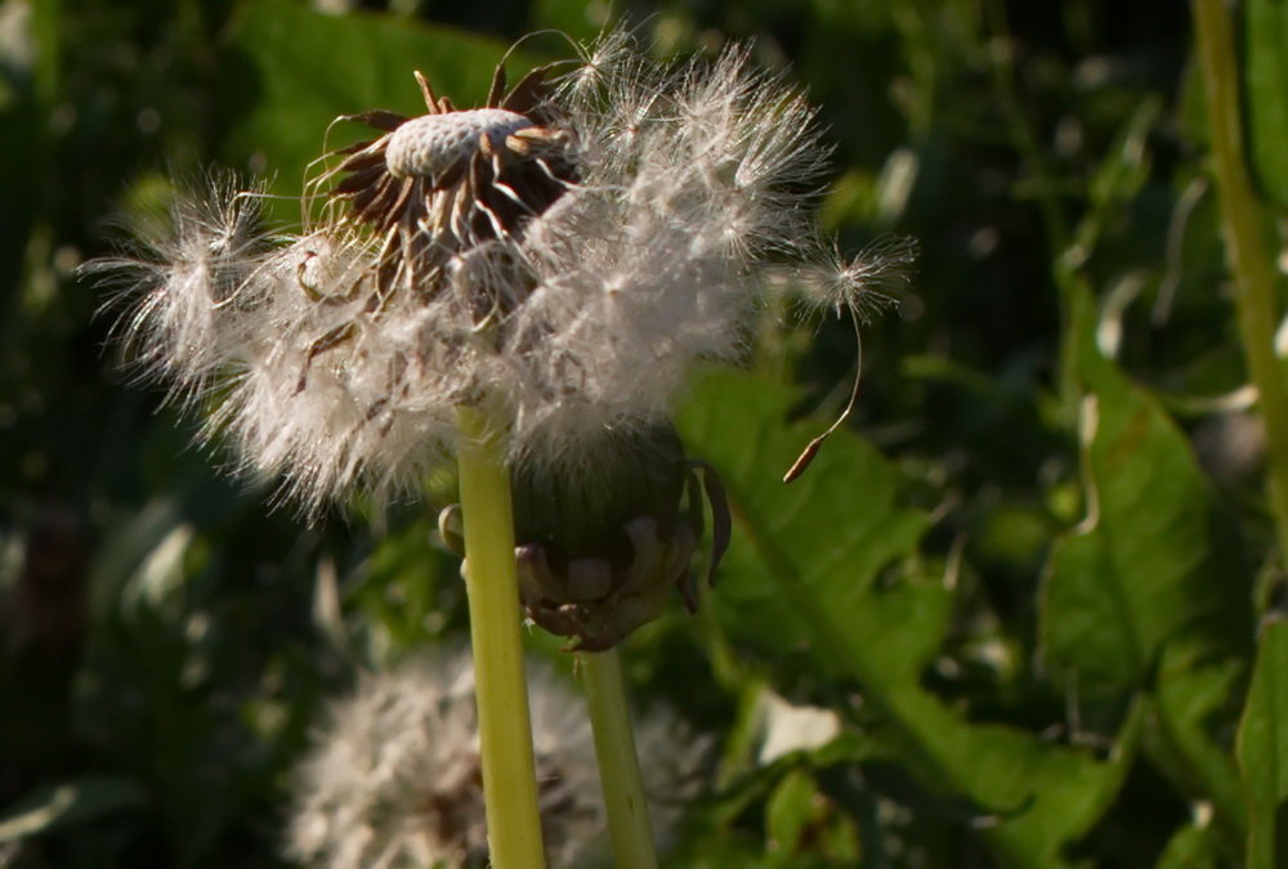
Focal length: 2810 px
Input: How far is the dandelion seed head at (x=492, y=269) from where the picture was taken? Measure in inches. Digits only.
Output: 6.1
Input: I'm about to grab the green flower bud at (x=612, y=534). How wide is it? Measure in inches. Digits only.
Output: 0.5
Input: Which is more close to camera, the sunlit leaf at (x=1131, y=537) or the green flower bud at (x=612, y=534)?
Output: green flower bud
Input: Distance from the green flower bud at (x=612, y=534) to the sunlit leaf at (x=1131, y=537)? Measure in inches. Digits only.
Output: 2.9
